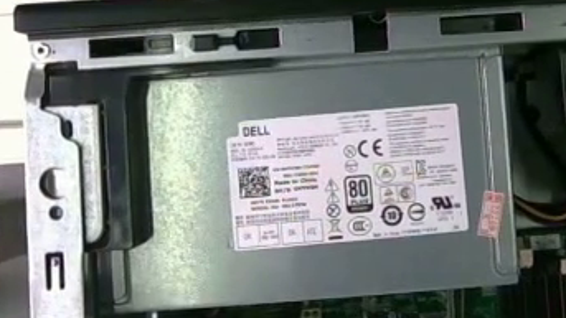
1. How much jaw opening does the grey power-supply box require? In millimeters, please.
Just about 76 millimetres.
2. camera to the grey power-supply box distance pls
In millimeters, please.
Depth: 215 millimetres.
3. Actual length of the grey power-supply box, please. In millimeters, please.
Maybe 118 millimetres.
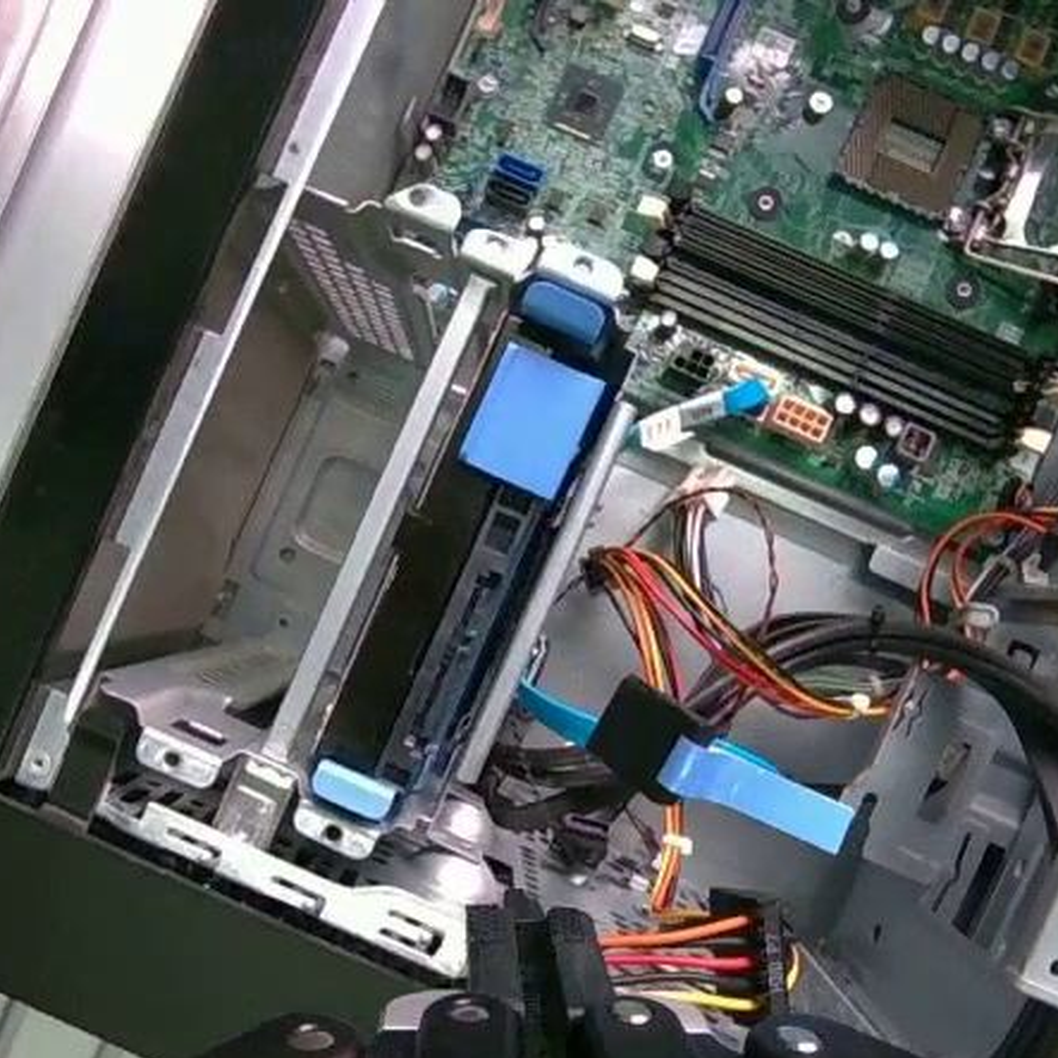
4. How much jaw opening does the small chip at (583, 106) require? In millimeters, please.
Just about 21 millimetres.
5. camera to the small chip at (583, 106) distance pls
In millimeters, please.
Depth: 328 millimetres.
